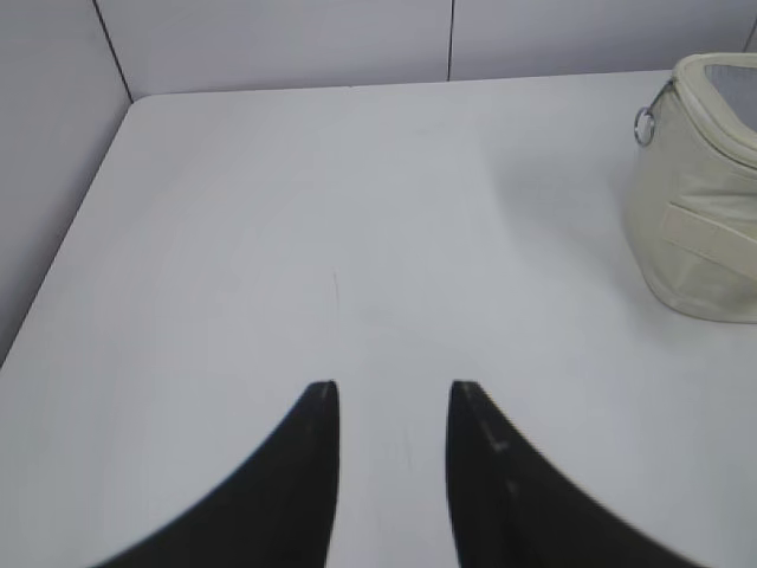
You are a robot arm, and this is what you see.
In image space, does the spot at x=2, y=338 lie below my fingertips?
No.
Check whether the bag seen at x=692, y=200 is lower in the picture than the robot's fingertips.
No.
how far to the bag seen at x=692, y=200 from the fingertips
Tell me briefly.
36.4 cm away.
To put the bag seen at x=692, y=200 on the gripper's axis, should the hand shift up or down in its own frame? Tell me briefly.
Shift down.
